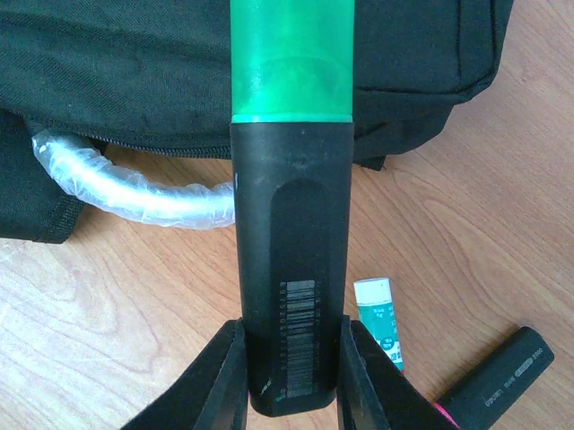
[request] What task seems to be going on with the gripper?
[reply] The gripper seems to be picking up or moving a black and green marker-like object.
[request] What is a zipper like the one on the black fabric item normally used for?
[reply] Opening and closing a bag or case
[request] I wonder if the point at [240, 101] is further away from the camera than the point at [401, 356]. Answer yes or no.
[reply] no
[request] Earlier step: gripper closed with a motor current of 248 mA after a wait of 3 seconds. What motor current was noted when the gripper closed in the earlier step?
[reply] 248 mA
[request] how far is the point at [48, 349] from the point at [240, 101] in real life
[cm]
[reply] around 19 cm
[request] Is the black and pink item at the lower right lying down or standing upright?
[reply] It is lying down on the wooden surface.
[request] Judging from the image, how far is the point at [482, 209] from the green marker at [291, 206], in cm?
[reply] around 20 cm
